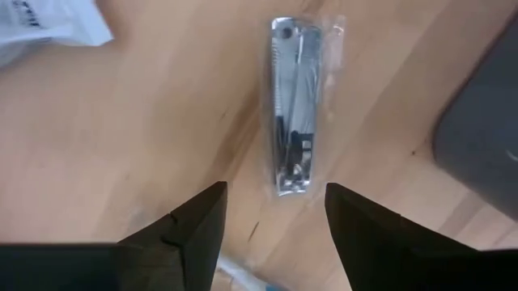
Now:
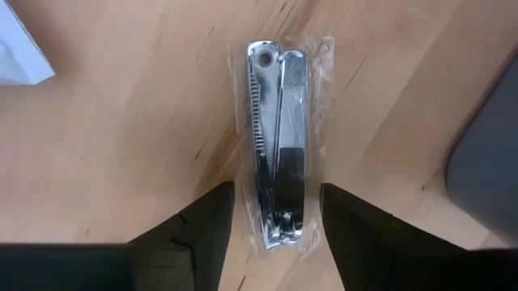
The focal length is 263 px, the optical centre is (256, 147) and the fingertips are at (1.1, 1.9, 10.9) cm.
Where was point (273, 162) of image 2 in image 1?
[288, 126]
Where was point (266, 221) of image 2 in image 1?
[280, 173]
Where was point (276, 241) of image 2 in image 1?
[287, 189]
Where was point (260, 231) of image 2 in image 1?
[274, 181]
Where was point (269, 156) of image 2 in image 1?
[285, 120]
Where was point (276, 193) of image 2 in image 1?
[289, 151]
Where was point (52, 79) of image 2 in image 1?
[110, 43]
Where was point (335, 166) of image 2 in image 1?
[339, 131]
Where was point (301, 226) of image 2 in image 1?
[309, 177]
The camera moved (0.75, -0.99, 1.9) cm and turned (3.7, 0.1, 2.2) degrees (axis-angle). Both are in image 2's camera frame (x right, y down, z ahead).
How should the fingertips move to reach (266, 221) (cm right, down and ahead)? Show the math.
In image 1: (280, 173)
Lens distortion: small
Without the rotation = (280, 173) rotated by (-3.7, -0.1, -2.2) degrees = (281, 189)
Shift in y = 189 − 221 = -32 px
Pixels from centre = 189 − 147 = 42 px
Depth = (focal length × move down − pixels from centre × move ahead) ÷ shift = (263 × (-0.99) − 42 × 1.9) ÷ (-32) = (-260.37 − 79.8) ÷ (-32) = -340.17 ÷ (-32) = 10.6 cm
Right of the camera = (x − centre x) × depth ÷ focal length = (266 − 256) × 10.6 ÷ 263 = 0.4 cm
Down from the camera = (y − centre y) × depth ÷ focal length = (221 − 147) × 10.6 ÷ 263 = 3.0 cm
From the fingertips = (right, down, depth) − fingertips = (0.4, 3.0, 10.6) − (1.1, 1.9, 10.9) = (-0.7, 1.1, -0.3) cm
Between the fingers? yes
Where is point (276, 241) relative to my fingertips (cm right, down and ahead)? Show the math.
In image 1: (287, 189)
Lens distortion: small
Without the rotation = (287, 189) rotated by (-3.7, -0.1, -2.2) degrees = (289, 205)
Shift in y = 205 − 241 = -36 px
Pixels from centre = 205 − 147 = 58 px
Depth = (focal length × move down − pixels from centre × move ahead) ÷ shift = (263 × (-0.99) − 58 × 1.9) ÷ (-36) = (-260.37 − 110.2) ÷ (-36) = -370.57 ÷ (-36) = 10.3 cm
Right of the camera = (x − centre x) × depth ÷ focal length = (276 − 256) × 10.3 ÷ 263 = 0.8 cm
Down from the camera = (y − centre y) × depth ÷ focal length = (241 − 147) × 10.3 ÷ 263 = 3.7 cm
From the fingertips = (right, down, depth) − fingertips = (0.8, 3.7, 10.3) − (1.1, 1.9, 10.9) = (-0.3, 1.8, -0.6) cm
Between the fingers? maybe
